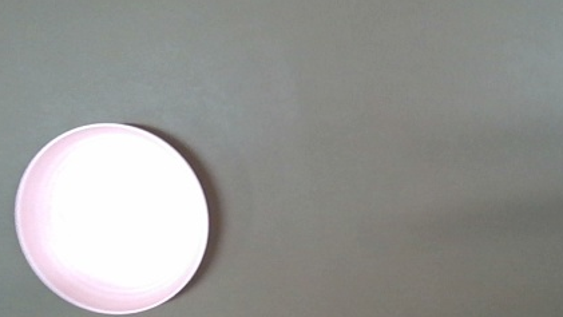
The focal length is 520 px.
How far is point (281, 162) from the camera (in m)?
0.540
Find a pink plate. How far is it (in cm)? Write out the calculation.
Location: (113, 218)
Edge pixels: (15, 219), (209, 219)
Apparent size = 209 - 15 = 194 px
Actual size ~ 19.9 cm
Depth = focal length * actual size / apparent size = 520 * 19.9 / 194 = 53.3 cm
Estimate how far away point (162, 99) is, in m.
0.532
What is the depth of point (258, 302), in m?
0.561
